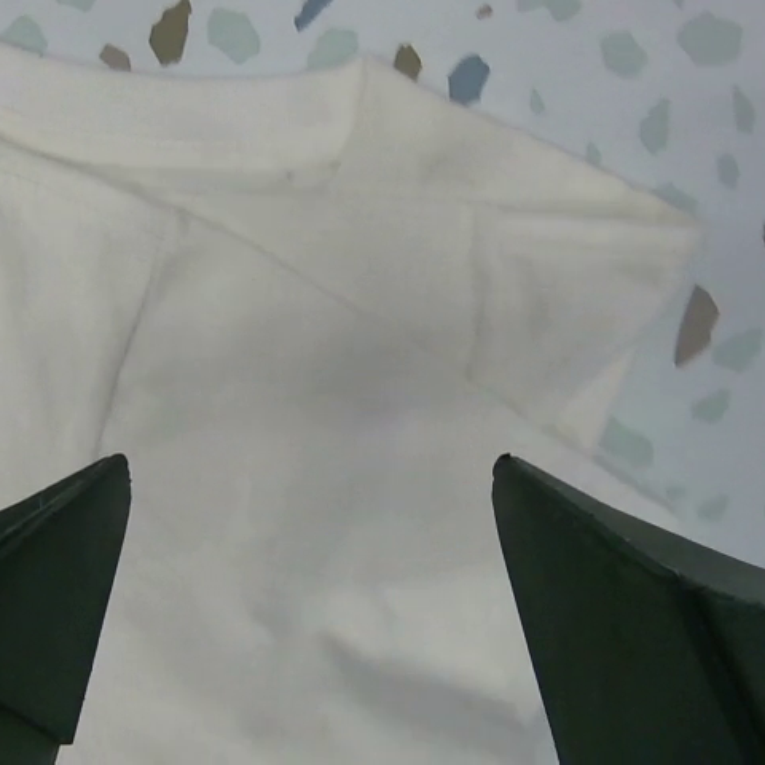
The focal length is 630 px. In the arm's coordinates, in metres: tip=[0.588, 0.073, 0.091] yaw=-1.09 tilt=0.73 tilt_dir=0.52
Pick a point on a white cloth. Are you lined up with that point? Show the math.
White cloth: pixel (279, 290)
Where the gripper would land if lowered vertically: (318, 411)
Error right in the picture ≈ -0.014 m
Error up in the picture ≈ 0.043 m
Picture right, in the arm's axes = (cos(yaw), sin(yaw)) = (cos(-1.09), sin(-1.09)) = (0.462, -0.887)
Picture up, in the arm's axes = (-sin(yaw), cos(yaw)) = (0.887, 0.462)
Move = error right × picture right + error up × picture up = -0.014 × (0.462, -0.887) + 0.043 × (0.887, 0.462) = (0.032, 0.032) m
New position = tip + move = (0.588, 0.073) + (0.032, 0.032) = (0.620, 0.105) m
Distance to move = √(0.032² + 0.032²) = 0.045 m
Lined up (within 0.02 m)? 0.045 ≥ 0.02, so no
